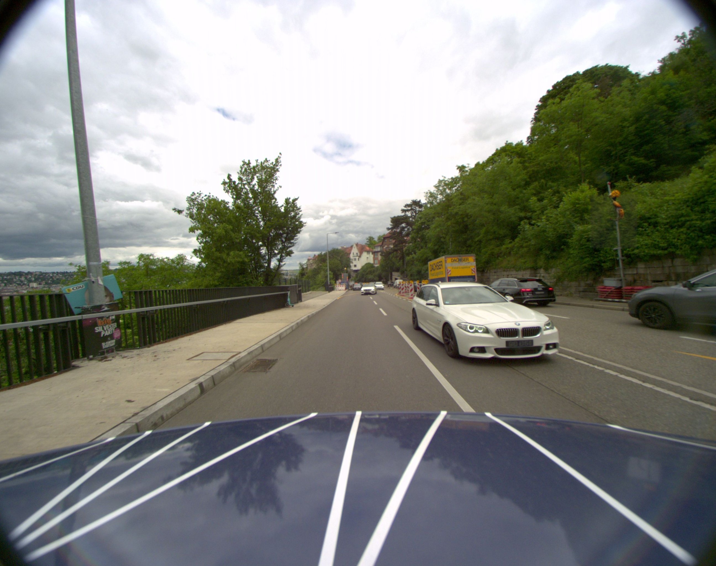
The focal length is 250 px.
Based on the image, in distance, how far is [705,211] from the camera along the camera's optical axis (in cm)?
828

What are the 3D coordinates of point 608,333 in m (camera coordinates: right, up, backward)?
(6.60, -1.27, -6.67)

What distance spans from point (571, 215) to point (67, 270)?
4025cm

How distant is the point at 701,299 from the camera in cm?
555

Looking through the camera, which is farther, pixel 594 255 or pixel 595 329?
pixel 594 255

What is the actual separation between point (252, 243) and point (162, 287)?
17902mm

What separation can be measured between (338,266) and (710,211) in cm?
5923

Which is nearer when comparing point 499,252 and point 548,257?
point 548,257

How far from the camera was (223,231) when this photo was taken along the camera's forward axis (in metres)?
11.9

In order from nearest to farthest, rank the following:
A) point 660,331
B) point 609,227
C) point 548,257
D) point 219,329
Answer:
1. point 660,331
2. point 219,329
3. point 609,227
4. point 548,257

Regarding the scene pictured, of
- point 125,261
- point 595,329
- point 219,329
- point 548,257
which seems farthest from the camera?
point 125,261

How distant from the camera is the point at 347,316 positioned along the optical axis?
41.5 feet

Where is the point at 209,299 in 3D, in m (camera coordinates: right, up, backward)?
(-4.99, -0.47, -8.36)

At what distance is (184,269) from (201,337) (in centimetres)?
2693

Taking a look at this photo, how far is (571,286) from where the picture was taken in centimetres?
1420

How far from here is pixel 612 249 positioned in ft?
37.7

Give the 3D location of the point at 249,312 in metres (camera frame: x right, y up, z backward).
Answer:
(-4.95, -1.19, -11.34)

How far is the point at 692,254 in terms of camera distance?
870 centimetres

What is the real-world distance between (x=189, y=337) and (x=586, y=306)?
15.6 metres

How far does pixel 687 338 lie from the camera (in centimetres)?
594

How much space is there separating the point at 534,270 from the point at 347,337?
1612 cm

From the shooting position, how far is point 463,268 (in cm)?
2085

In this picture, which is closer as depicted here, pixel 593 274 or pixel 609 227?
pixel 609 227
